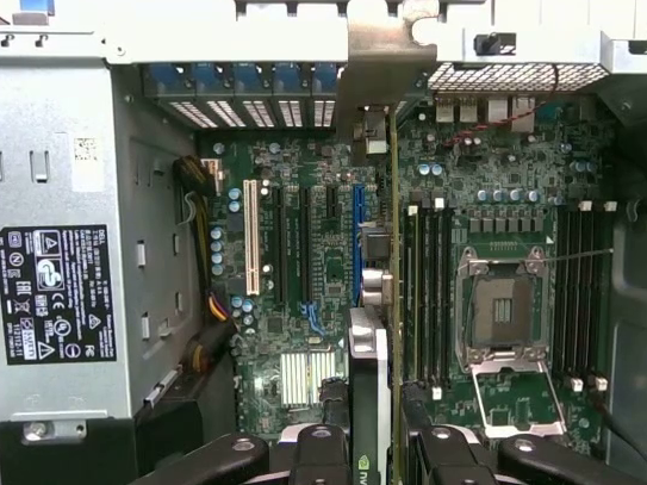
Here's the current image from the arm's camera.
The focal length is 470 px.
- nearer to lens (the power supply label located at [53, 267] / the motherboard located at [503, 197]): The power supply label
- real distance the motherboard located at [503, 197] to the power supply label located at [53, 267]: 30.7 cm
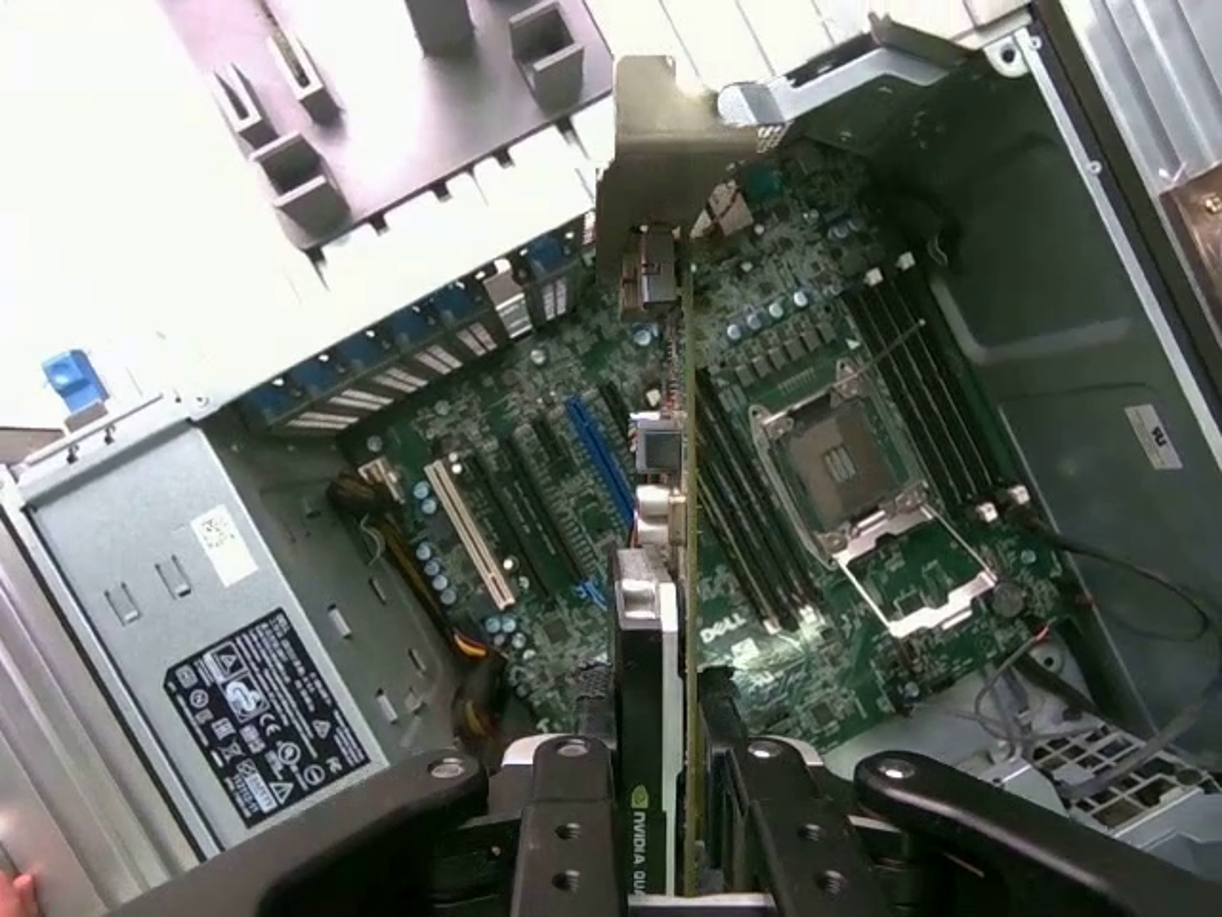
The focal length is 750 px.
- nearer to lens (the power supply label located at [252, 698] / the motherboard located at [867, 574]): The power supply label
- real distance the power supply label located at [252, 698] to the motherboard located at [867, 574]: 31.6 cm
